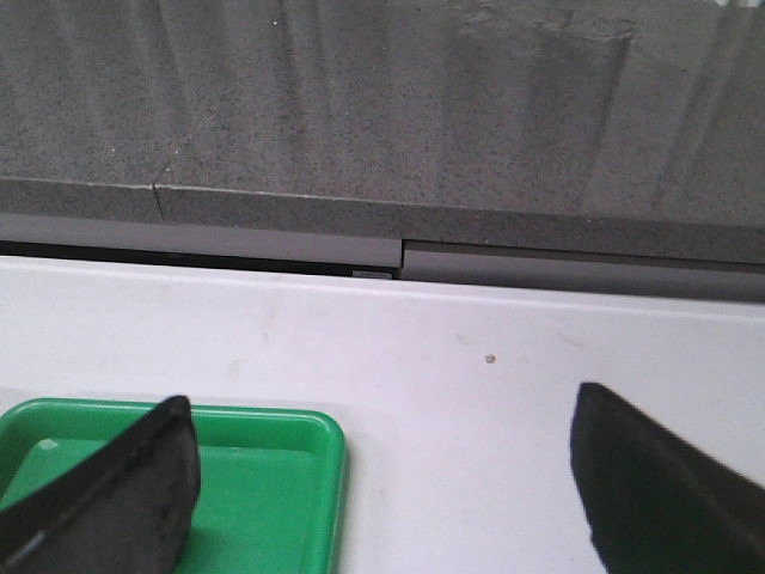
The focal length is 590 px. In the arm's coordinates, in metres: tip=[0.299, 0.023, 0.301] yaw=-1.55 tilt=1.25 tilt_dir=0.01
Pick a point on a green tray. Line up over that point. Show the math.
Green tray: pixel (267, 514)
Going straight down, the gripper lands: below the picture
Offset right in the picture ~ -0.080 m
Offset up in the picture ~ 0.141 m
Picture right, in the arm's axes = (cos(yaw), sin(yaw)) = (cos(-1.55), sin(-1.55)) = (0.021, -1.000)
Picture up, in the arm's axes = (-sin(yaw), cos(yaw)) = (1.000, 0.021)
Move = offset right * picture right + offset up * picture up = -0.080 * (0.021, -1.000) + 0.141 * (1.000, 0.021) = (0.139, 0.083) m
New position = tip + move = (0.299, 0.023) + (0.139, 0.083) = (0.438, 0.106) m
Length of the move = sqrt(0.139**2 + 0.083**2) = 0.162 m
Lined up before the move (within 0.02 m)? 0.162 >= 0.02, so no
